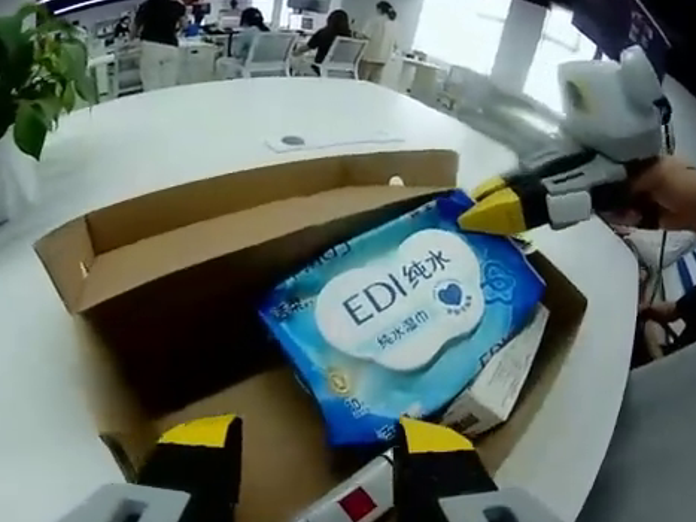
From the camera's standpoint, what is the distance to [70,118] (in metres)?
0.51

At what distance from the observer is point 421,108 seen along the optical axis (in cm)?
93.8

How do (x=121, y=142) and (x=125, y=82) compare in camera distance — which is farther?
(x=125, y=82)

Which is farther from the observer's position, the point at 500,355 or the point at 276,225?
the point at 276,225

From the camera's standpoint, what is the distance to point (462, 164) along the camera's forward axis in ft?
1.92

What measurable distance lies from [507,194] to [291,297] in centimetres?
15.7

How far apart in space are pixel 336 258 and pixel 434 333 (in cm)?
7.4

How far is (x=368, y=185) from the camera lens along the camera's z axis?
35.2cm

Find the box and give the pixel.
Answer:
[185, 230]

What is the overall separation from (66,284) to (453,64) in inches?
200.60

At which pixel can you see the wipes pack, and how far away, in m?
(403, 325), 0.171 m

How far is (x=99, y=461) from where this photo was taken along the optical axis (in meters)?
0.12

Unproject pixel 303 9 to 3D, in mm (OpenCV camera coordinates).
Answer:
(-417, -2835, 2672)

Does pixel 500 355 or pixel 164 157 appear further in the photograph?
pixel 164 157

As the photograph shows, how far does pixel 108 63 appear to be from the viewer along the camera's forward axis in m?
1.74

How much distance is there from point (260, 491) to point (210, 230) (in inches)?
7.42

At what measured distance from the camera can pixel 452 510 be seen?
0.05m

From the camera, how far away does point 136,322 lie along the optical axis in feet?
0.42

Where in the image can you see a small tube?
[334, 521]

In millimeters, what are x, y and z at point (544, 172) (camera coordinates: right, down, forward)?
(146, -66, 192)
